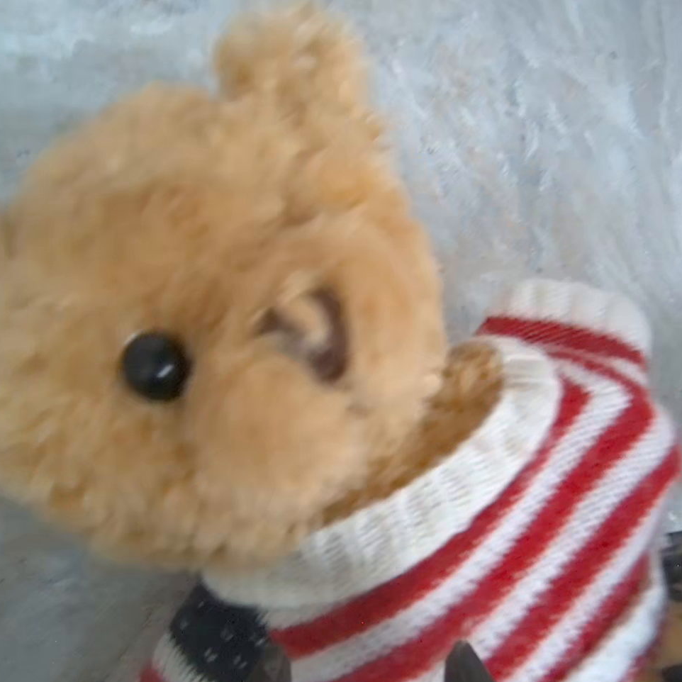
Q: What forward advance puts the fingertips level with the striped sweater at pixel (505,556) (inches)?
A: 1.0 inches along the approach axis.
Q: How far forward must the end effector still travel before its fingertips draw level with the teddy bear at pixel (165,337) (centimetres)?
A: Roughly 3.7 centimetres.
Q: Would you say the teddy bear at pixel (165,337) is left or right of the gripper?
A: I'd say left.
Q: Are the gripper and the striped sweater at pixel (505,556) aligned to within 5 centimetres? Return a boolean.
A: true
